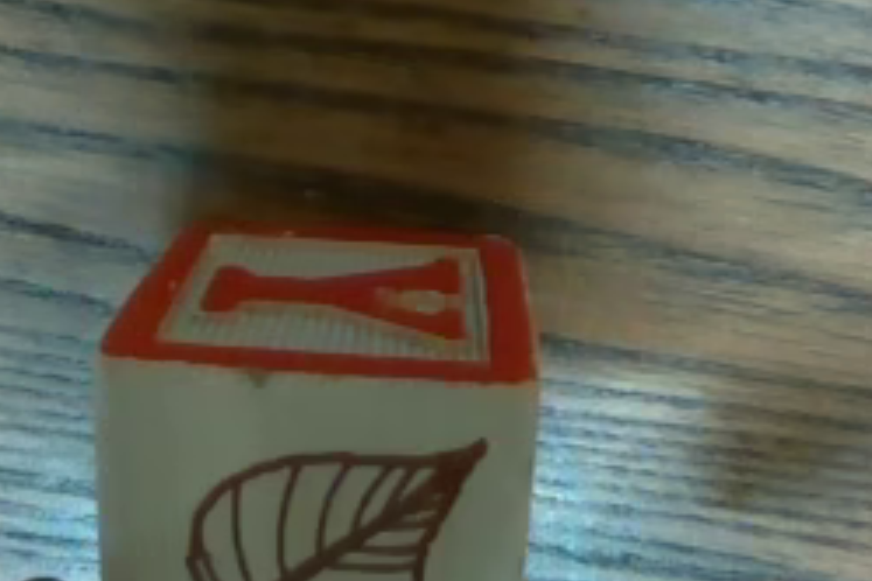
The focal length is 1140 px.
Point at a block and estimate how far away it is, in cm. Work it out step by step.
Location: (320, 393)
Opposite edges: (100, 473), (527, 500)
Size in pixels = √((527 - 100)² + (500 - 473)²) = 428 px
Actual size ≈ 2.8 cm
Distance = focal length · actual size / size in pixels = 1140 · 2.8 / 428 = 7.5 cm
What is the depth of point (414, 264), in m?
0.093
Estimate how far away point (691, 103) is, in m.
0.097
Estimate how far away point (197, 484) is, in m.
0.076
